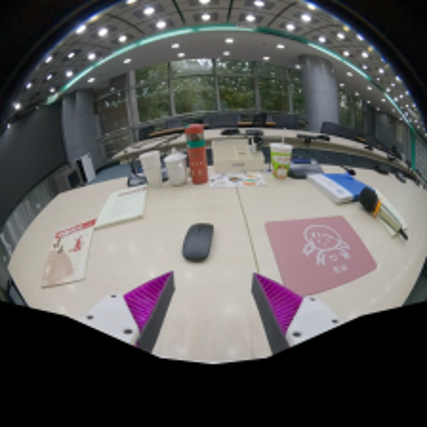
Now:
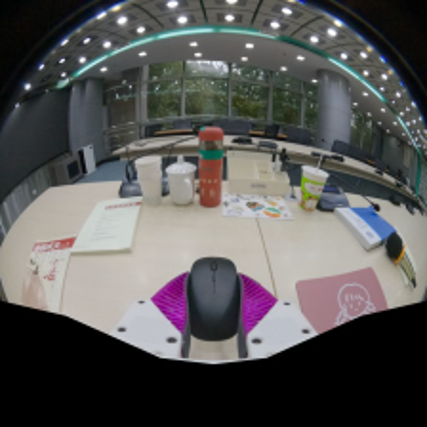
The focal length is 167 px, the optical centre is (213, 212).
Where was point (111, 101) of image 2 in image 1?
[102, 110]
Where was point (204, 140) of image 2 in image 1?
[190, 134]
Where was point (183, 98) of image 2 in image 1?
[172, 97]
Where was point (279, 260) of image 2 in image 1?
[251, 210]
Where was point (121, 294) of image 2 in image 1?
[137, 243]
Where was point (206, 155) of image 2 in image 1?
[192, 144]
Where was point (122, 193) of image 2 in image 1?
[130, 184]
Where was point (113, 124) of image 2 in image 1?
[106, 132]
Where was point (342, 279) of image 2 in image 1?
[308, 222]
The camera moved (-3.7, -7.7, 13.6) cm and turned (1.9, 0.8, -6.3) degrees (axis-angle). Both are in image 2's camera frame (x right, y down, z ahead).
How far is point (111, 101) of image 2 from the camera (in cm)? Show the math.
In image 1: (102, 110)
Lens distortion: too large to triangulate
Depth ≈ 361.6 cm
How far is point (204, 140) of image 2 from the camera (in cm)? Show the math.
In image 1: (190, 134)
Lens distortion: too large to triangulate
Depth ≈ 40.2 cm
